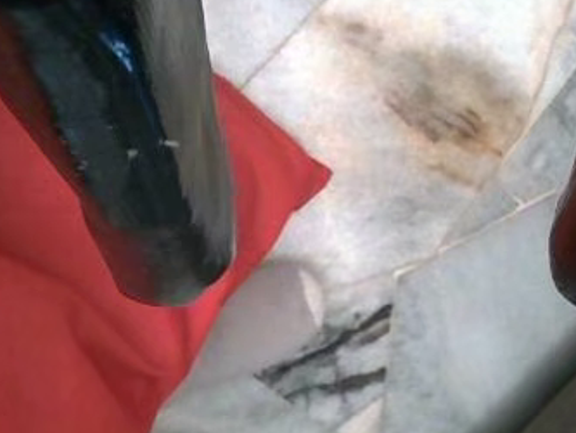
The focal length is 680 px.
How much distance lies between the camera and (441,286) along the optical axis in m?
0.756

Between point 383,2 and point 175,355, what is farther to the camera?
point 383,2

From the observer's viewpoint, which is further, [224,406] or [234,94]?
[224,406]

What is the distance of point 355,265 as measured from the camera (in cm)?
72.2

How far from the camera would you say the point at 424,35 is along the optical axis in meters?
0.676

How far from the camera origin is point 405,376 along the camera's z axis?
77.7cm

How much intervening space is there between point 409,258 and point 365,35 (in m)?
0.237

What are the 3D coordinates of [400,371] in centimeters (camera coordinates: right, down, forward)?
(13.1, 18.1, 77.3)

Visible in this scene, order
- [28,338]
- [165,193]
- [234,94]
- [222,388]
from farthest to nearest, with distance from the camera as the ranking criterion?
[222,388] > [234,94] > [28,338] > [165,193]

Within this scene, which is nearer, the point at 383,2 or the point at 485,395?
the point at 383,2

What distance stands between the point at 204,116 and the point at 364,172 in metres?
0.623

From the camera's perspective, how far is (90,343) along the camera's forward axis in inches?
17.07

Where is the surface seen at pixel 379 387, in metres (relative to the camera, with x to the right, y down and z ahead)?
(0.107, 0.199, 0.772)

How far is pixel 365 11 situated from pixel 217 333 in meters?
0.341

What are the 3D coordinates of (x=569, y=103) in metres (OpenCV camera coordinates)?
(0.307, -0.123, 0.734)

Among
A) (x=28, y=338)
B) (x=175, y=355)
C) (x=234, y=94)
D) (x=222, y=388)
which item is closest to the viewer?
(x=28, y=338)

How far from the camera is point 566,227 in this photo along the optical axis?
96 millimetres

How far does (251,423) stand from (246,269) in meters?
0.233

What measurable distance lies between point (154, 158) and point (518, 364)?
0.830 metres

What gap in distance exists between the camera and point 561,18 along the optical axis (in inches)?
27.78

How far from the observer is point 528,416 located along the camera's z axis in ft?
2.757

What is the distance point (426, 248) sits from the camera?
737 millimetres

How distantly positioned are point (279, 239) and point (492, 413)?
0.373m
